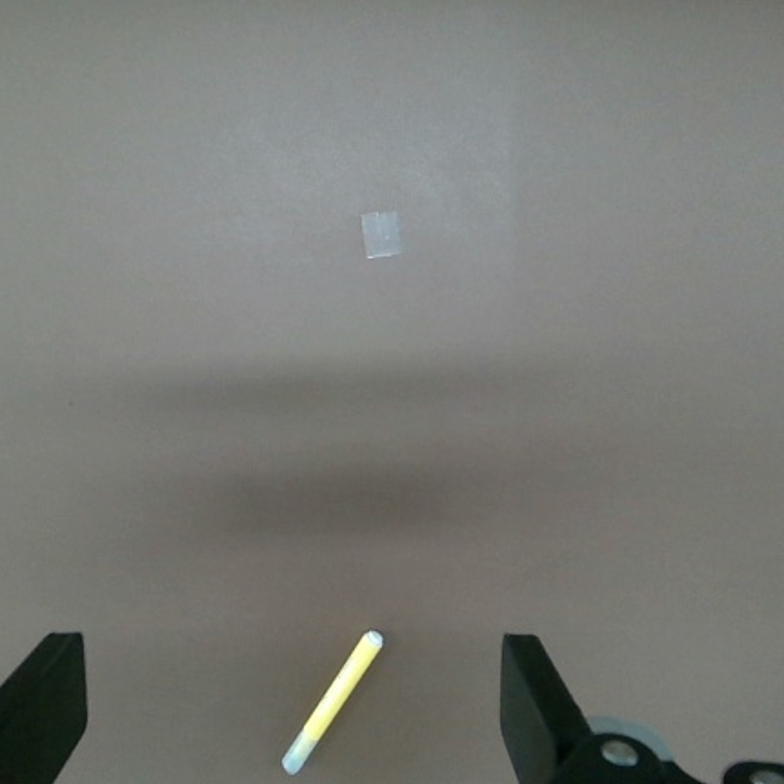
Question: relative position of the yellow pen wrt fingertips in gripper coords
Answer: Right 0.2 inches, then down 8.5 inches, then forward 13.9 inches

